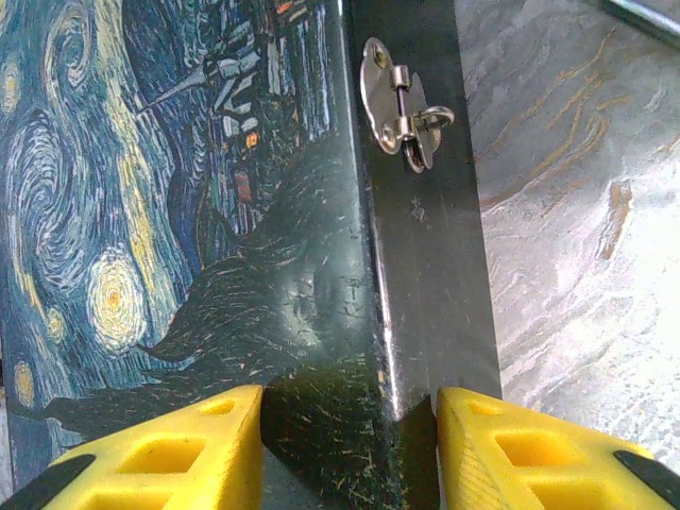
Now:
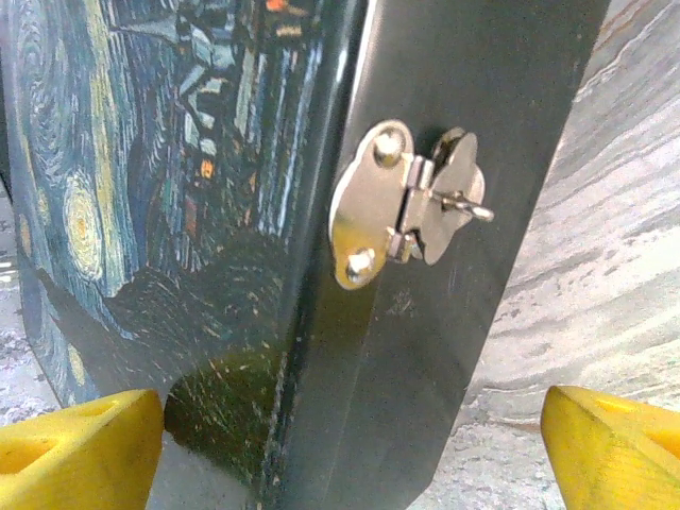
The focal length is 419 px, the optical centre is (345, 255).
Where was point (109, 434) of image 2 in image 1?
on the gripper
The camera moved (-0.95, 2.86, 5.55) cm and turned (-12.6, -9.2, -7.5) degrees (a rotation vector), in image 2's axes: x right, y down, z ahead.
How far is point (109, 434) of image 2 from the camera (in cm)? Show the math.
Same point in image 1: it moves with the camera, so can't triangulate
Depth ≈ 7.4 cm
